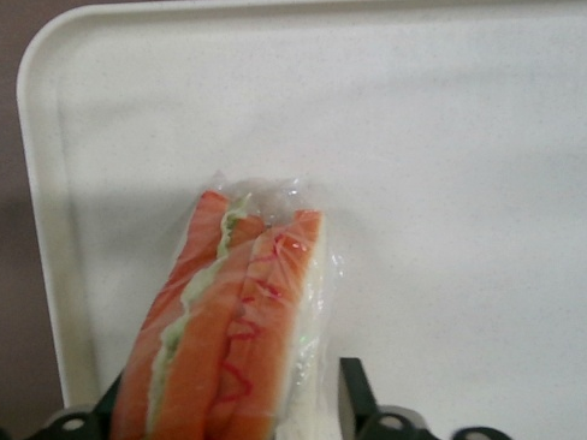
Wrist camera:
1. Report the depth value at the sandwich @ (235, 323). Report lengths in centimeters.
13.3 cm.
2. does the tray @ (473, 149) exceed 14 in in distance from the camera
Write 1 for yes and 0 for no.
0
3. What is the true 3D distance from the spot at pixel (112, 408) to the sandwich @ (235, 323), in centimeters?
Straight line: 3.9 cm.
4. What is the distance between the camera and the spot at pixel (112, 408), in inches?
About 4.8 in from the camera.
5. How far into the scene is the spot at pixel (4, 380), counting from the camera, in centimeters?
Roughly 20.8 cm from the viewpoint.
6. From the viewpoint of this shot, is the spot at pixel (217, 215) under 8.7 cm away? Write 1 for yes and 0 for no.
0
